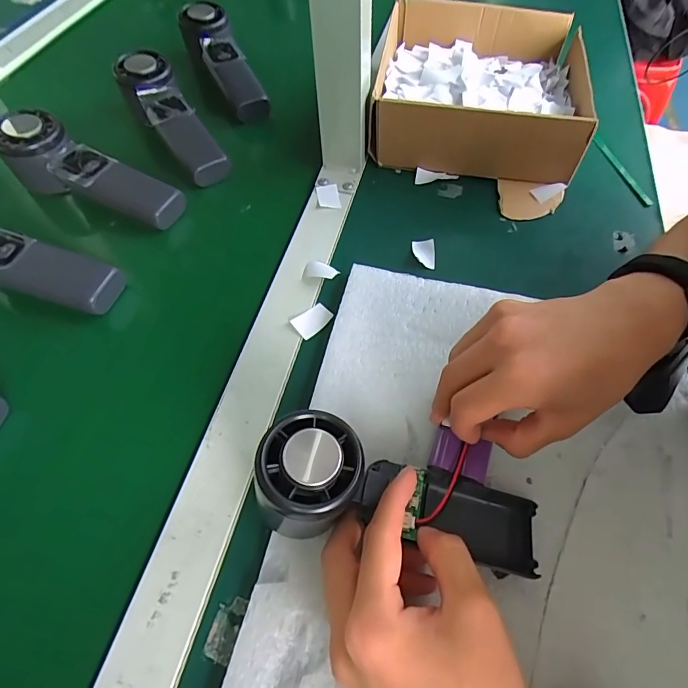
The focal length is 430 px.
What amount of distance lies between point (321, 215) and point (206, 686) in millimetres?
342

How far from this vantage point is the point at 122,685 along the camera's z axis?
24.5 cm

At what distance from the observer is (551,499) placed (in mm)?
270

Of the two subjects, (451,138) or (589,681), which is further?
(451,138)

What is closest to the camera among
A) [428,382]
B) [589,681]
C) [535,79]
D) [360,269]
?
[589,681]

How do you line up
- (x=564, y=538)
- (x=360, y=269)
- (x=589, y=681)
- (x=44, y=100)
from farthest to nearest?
(x=44, y=100) > (x=360, y=269) > (x=564, y=538) > (x=589, y=681)

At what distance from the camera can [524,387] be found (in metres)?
0.207

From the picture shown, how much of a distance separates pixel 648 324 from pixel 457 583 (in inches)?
6.32

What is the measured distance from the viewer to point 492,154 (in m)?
0.391

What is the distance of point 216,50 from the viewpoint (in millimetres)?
488

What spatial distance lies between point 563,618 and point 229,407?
23.9 cm

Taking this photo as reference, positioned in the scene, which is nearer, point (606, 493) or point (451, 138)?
point (606, 493)

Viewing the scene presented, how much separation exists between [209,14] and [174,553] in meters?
0.543

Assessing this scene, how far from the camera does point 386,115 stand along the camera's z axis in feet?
1.245

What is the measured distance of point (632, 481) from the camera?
0.875ft

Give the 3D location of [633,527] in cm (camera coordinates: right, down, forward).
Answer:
(17.5, 11.0, 25.3)

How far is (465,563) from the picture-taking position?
0.205 metres

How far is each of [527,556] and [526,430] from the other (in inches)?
2.79

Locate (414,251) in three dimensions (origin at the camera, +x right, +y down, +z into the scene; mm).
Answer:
(65, -84, 383)

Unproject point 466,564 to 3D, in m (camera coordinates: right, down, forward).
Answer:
(0.059, 0.103, 0.205)

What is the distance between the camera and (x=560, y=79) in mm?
448

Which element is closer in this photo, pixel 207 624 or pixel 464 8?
pixel 207 624

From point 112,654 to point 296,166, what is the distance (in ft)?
1.334
